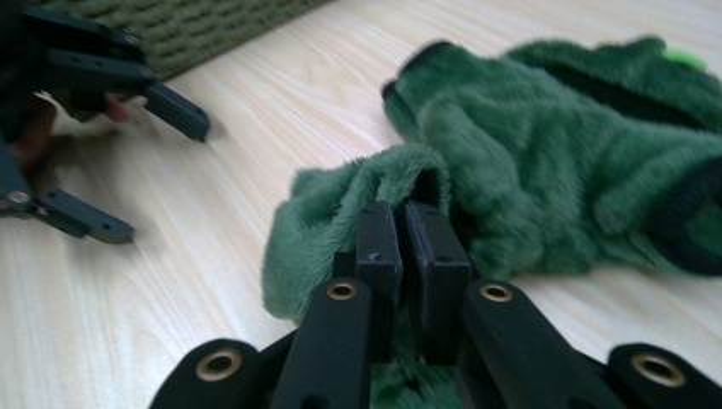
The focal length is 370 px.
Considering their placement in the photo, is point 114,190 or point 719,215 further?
point 114,190

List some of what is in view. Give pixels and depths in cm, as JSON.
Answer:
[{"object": "green fleece garment", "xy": [545, 154], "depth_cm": 15.2}]

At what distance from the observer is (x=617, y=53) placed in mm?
188

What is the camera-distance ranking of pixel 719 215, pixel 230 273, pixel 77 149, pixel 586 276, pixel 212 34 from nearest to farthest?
1. pixel 719 215
2. pixel 586 276
3. pixel 230 273
4. pixel 77 149
5. pixel 212 34

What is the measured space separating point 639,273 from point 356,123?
16.8 cm

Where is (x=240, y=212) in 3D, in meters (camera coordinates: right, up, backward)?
(-0.067, -0.004, -0.208)

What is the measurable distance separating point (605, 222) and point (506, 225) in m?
0.038

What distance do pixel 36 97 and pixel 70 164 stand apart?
4.5cm

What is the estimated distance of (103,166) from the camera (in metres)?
0.247

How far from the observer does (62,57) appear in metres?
0.196

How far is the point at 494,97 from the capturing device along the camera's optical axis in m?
0.175

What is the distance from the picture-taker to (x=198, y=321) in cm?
17.2

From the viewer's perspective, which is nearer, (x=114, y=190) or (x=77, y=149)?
(x=114, y=190)

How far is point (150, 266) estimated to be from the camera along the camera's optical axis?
19.4cm

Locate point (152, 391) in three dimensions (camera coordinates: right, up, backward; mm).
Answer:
(-88, -79, -155)

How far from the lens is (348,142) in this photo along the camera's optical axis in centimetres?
22.9

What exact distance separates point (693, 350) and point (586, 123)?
0.314 ft

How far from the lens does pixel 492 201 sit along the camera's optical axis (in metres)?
0.144
